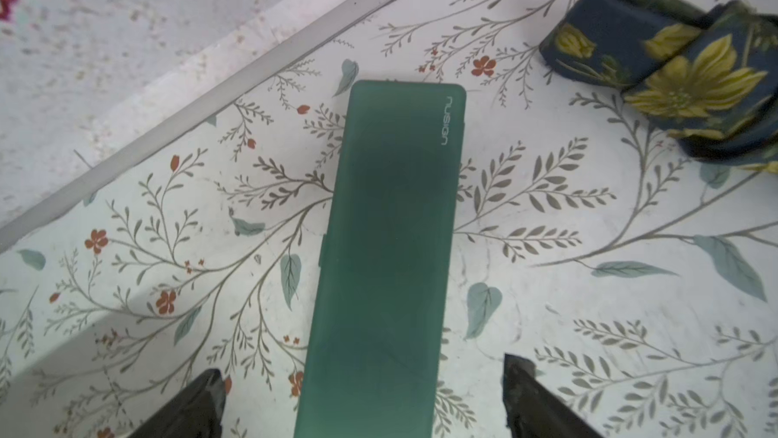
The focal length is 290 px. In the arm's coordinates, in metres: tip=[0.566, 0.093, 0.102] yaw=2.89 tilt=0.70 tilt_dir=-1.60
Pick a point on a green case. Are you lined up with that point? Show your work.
Green case: at (369, 388)
Where the gripper would land if it went straight down: (386, 350)
Error right in the picture ≈ -0.010 m
Error up in the picture ≈ -0.018 m
Picture right, in the arm's axes = (cos(yaw), sin(yaw)) = (cos(2.89), sin(2.89)) = (-0.969, 0.249)
Picture up, in the arm's axes = (-sin(yaw), cos(yaw)) = (-0.249, -0.969)
Move = error right * picture right + error up * picture up = -0.010 * (-0.969, 0.249) + (-0.018) * (-0.249, -0.969) = (0.014, 0.015) m
New position = tip + move = (0.566, 0.093) + (0.014, 0.015) = (0.580, 0.108) m
Length of the move = sqrt(0.014^2 + 0.015^2) = 0.021 m
Lined up (within 0.02 m)? 0.021 >= 0.02, so no
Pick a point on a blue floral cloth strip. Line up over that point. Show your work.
Blue floral cloth strip: at (691, 64)
Where the gripper would land if it went straight down: (386, 350)
Error right in the picture ≈ 0.141 m
Error up in the picture ≈ 0.123 m
Picture right, in the arm's axes = (cos(yaw), sin(yaw)) = (cos(2.89), sin(2.89)) = (-0.969, 0.249)
Picture up, in the arm's axes = (-sin(yaw), cos(yaw)) = (-0.249, -0.969)
Move = error right * picture right + error up * picture up = 0.141 * (-0.969, 0.249) + 0.123 * (-0.249, -0.969) = (-0.167, -0.084) m
New position = tip + move = (0.566, 0.093) + (-0.167, -0.084) = (0.399, 0.009) m
Length of the move = sqrt((-0.167)^2 + (-0.084)^2) = 0.187 m
Lined up already (within 0.02 m)? 0.187 >= 0.02, so no
